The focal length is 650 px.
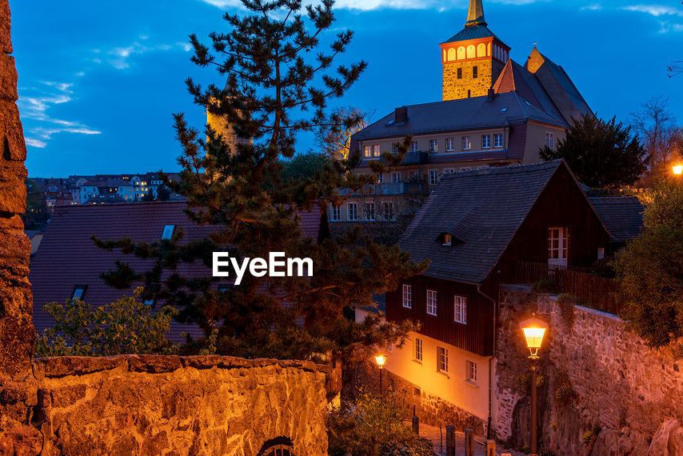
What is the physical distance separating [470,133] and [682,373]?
34.3 m

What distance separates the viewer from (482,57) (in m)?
67.5

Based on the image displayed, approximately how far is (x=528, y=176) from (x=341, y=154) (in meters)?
27.1

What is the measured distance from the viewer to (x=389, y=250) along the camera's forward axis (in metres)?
15.4

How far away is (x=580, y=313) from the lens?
1695 centimetres

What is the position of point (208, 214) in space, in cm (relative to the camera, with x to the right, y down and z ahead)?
(-258, -25, 1268)

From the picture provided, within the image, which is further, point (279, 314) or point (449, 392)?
point (449, 392)

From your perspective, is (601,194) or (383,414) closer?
(383,414)

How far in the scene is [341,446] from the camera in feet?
34.7

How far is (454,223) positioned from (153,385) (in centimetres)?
2101

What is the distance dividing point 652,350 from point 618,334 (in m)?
1.36

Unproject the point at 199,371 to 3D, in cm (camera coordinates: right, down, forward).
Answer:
(-80, 81, 365)

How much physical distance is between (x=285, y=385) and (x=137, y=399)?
2.18 metres

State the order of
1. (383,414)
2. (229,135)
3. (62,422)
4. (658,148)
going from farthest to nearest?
(658,148) > (229,135) > (383,414) > (62,422)

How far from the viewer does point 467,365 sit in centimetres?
2162

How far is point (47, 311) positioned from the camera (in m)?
5.73

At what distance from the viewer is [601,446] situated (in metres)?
15.0

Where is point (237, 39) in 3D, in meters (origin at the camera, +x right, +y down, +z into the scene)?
(-2.44, -4.39, 15.51)

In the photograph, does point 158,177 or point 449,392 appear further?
point 449,392

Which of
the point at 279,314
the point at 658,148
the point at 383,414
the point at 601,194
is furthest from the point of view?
the point at 658,148

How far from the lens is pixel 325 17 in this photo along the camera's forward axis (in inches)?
614

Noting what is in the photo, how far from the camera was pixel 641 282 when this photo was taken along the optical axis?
1321 centimetres

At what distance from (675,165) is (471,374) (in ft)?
31.8
